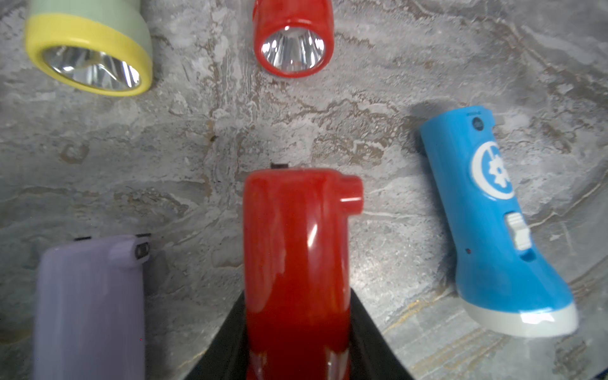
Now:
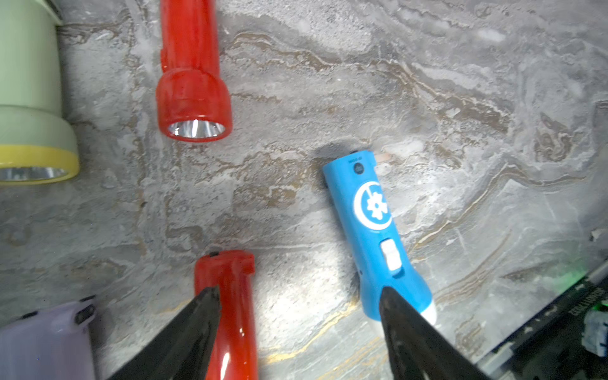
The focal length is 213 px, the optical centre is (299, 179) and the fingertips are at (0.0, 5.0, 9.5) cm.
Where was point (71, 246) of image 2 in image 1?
[130, 173]
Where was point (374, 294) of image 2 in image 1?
[491, 277]
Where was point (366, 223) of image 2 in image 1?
[487, 189]
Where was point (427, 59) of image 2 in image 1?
[539, 24]
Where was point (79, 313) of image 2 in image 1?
[139, 247]
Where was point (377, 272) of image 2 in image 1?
[498, 250]
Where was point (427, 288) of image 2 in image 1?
[561, 281]
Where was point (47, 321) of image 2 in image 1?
[105, 248]
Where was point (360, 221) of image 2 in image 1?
[479, 186]
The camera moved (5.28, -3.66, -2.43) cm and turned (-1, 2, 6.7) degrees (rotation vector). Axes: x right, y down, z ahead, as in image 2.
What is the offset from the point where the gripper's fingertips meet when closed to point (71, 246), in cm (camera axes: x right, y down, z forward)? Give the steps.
Match in image 1: (130, 173)
Lens distortion: small, but non-square pixels can throw off triangulation
Depth by eye ~ 14.6 cm
Right of the camera ~ -15.7 cm
Down from the camera ~ 4.4 cm
From the fingertips = (right, down, depth) - fingertips = (-15.7, 4.4, 14.6) - (0.0, 5.0, 9.5) = (-15.7, -0.6, 5.1) cm
Between the fingers? no
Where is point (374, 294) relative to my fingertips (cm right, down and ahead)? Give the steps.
Match in image 1: (491, 277)
Lens distortion: small
Corrected for the turn = (491, 277) rotated by (1, -2, -6.7) degrees = (486, 248)
Shift in x = 486 - 374 = 112 px
Pixels from centre = 486 - 299 = 187 px
Depth = (focal length * move right - pixels from centre * move ahead) / shift = (213 * 5.28 - 187 * (-2.43)) / 112 = (1124.64 - (-454.41)) / 112 = 1579.05 / 112 = 14.1 cm
Right of the camera ~ 4.9 cm
Down from the camera ~ 7.2 cm
From the fingertips = (right, down, depth) - fingertips = (4.9, 7.2, 14.1) - (0.0, 5.0, 9.5) = (4.9, 2.2, 4.6) cm
Between the fingers? no
